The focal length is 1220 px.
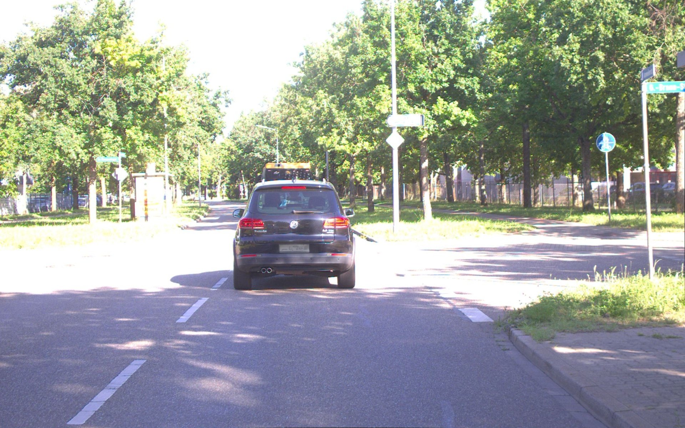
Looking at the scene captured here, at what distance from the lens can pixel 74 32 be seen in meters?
48.2

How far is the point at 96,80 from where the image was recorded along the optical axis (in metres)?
47.5

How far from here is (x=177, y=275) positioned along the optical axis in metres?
22.6

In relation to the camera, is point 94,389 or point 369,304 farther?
point 369,304

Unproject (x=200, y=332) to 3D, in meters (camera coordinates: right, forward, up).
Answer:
(-1.49, 13.08, -1.31)

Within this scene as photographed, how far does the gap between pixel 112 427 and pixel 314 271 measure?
9352 millimetres

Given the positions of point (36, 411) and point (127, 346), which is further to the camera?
point (127, 346)

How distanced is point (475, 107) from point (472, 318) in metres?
30.3

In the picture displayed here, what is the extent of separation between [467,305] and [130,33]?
33738mm

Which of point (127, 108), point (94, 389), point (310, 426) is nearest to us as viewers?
point (310, 426)

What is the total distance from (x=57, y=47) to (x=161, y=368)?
38.2 meters

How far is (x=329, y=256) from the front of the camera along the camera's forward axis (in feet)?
56.9

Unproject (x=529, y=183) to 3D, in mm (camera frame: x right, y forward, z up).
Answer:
(12077, 77991, 1686)

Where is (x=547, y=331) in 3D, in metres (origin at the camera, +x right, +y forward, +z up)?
(2.09, 12.35, -1.23)

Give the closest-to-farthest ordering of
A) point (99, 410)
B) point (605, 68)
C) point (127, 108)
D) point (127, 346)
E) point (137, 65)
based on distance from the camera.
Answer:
point (99, 410)
point (127, 346)
point (605, 68)
point (127, 108)
point (137, 65)

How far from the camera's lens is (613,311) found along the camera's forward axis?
1289 cm

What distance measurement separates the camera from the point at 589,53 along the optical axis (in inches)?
1500

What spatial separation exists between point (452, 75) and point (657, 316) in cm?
2958

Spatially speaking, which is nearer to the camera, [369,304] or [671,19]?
[369,304]

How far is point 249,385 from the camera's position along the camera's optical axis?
32.0 ft

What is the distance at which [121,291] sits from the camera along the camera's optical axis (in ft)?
63.4

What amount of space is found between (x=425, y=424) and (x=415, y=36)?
3646cm

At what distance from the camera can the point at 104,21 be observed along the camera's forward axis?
46523 millimetres
